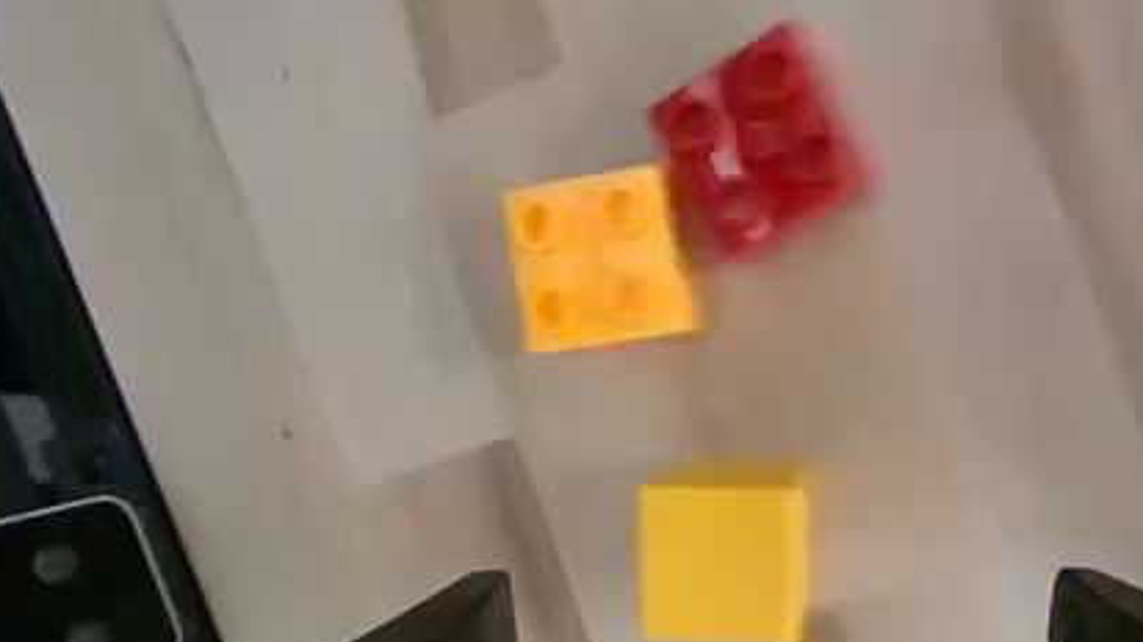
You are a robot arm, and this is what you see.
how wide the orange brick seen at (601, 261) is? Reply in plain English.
Around 0.034 metres, I'd say.
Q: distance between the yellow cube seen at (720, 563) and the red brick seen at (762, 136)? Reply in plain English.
Close to 0.078 metres.
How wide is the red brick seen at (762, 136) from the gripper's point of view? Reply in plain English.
Just about 0.031 metres.
